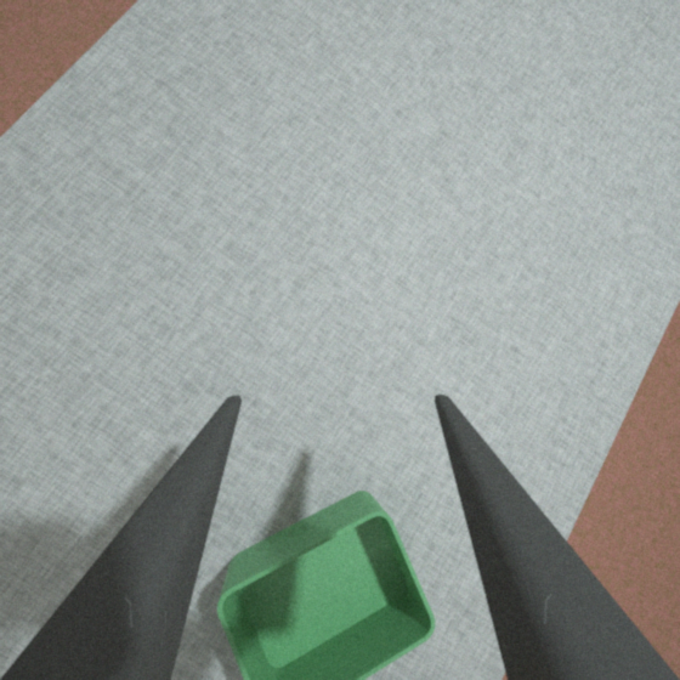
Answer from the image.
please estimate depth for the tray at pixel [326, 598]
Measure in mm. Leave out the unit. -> 253
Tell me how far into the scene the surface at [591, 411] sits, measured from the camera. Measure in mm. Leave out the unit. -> 305
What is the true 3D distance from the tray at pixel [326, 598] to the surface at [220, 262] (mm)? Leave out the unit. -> 246
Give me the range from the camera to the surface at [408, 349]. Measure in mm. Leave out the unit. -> 287
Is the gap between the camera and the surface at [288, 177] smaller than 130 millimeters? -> No.
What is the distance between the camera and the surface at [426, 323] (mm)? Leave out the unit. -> 292
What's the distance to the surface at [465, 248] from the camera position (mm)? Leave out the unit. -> 305
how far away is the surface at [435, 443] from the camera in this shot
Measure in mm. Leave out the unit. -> 281
